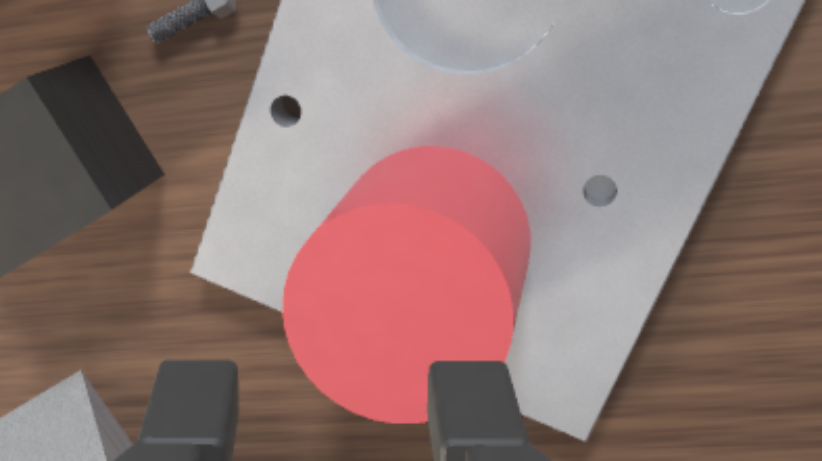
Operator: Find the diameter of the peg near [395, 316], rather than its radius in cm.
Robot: Around 5.2 cm
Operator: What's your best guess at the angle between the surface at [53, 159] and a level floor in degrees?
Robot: Around 0 degrees
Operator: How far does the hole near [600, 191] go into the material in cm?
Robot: Around 0.8 cm
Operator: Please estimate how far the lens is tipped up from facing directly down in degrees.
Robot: Around 18 degrees
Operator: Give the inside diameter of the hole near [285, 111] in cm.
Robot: Around 0.9 cm
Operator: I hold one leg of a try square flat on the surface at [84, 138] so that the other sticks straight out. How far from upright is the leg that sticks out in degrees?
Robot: Around 90 degrees
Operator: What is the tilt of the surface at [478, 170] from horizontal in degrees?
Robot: Around 89 degrees
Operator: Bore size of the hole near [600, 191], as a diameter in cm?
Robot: Around 0.9 cm
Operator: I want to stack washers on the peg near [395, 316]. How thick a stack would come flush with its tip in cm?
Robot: Around 6.0 cm
